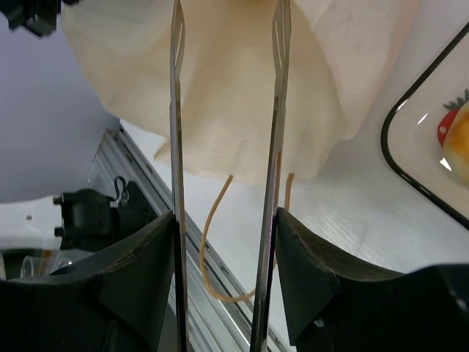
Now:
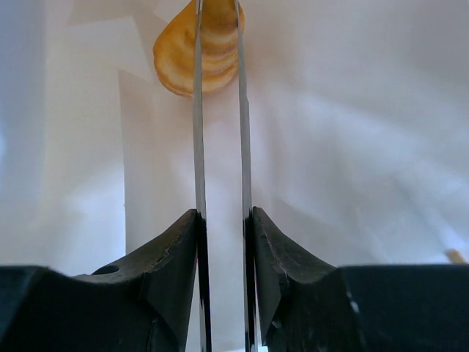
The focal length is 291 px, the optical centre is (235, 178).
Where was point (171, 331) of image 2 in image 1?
on the gripper
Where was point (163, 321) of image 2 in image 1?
on the gripper
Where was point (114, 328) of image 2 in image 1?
on the gripper
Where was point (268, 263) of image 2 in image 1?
on the gripper
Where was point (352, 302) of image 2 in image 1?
on the gripper
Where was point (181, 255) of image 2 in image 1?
on the gripper
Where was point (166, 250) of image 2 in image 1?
on the gripper
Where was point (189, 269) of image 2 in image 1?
on the gripper
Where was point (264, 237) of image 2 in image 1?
on the gripper
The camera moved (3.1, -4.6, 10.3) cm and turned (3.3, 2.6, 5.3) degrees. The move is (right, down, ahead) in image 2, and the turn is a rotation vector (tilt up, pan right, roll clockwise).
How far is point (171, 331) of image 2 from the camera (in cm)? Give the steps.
In image 1: it moves with the camera, so can't triangulate
Depth ~ 7.7 cm
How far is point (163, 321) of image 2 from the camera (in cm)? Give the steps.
In image 1: it moves with the camera, so can't triangulate
Depth ~ 6.9 cm
